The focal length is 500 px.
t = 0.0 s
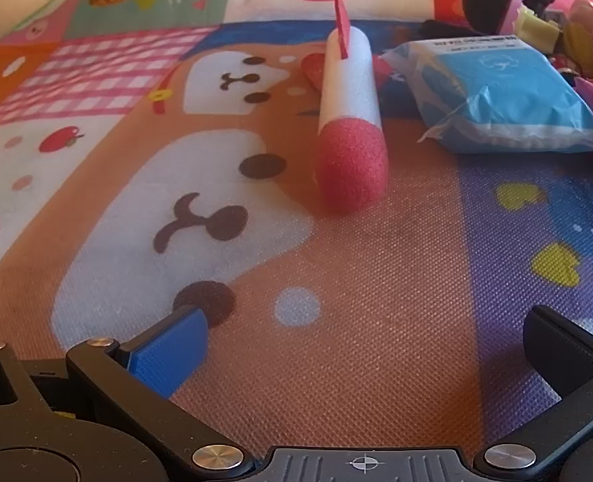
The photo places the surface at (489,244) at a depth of 7.3 inches.
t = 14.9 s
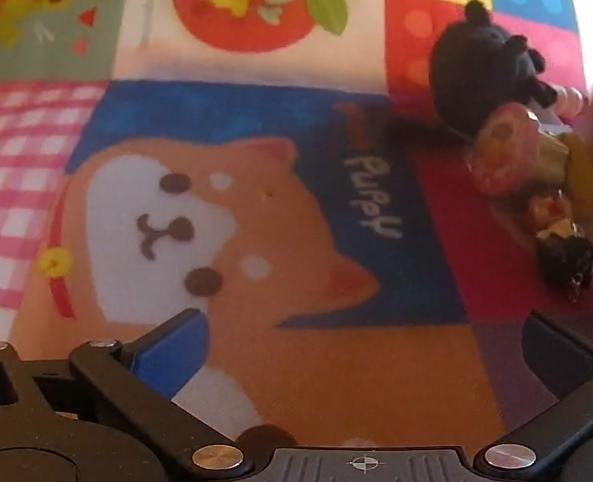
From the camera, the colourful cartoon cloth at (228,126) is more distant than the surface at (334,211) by 1.6 inches.
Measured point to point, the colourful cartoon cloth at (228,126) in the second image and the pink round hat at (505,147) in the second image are 6.5 inches apart.
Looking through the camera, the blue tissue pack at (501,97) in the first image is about 7.6 inches away.
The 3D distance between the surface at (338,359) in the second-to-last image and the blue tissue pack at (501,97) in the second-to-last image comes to 5.1 inches.
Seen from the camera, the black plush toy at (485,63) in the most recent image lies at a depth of 10.8 inches.
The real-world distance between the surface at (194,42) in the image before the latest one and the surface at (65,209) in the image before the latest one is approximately 9.2 inches.
